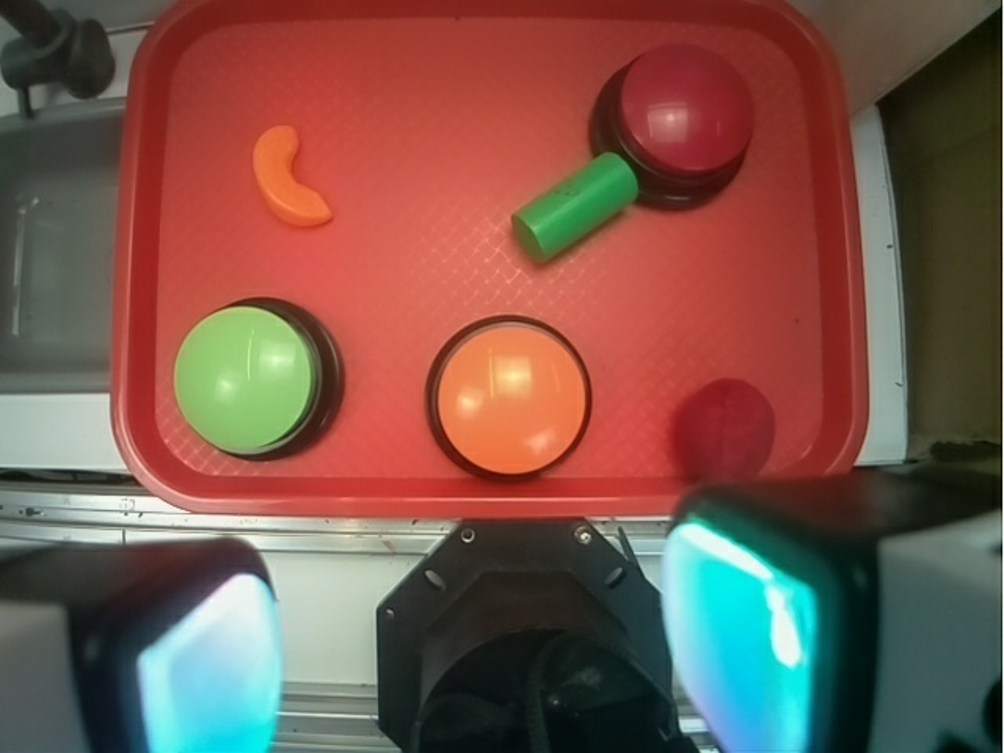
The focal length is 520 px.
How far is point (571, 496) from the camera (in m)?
0.276
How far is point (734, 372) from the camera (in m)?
0.294
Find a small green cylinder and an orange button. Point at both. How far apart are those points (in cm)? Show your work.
Small green cylinder: pixel (574, 207), depth: about 26.9 cm
Orange button: pixel (509, 399), depth: about 25.2 cm
Gap in the image plane: about 10.6 cm
Depth gap = 26.9 - 25.2 = 1.7 cm
Total distance = sqrt(gap in the image plane^2 + depth gap^2) = sqrt(10.6^2 + 1.7^2) = 10.7 cm
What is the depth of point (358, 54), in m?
0.298
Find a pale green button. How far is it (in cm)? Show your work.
Pixel: (250, 377)
Opposite edges: (194, 327), (295, 428)
Span in the image = sqrt((295 - 194)^2 + (428 - 327)^2) = 143 px
Physical span: about 7.0 cm
Depth = focal length * physical span / span in the image = 520 * 7.0 / 143 = 25.5 cm
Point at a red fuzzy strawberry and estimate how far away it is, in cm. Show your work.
Pixel: (723, 429)
Opposite edges: (671, 433), (774, 425)
Span in the image = sqrt((774 - 671)^2 + (433 - 425)^2) = 103 px
Physical span: about 5.1 cm
Depth = focal length * physical span / span in the image = 520 * 5.1 / 103 = 25.7 cm
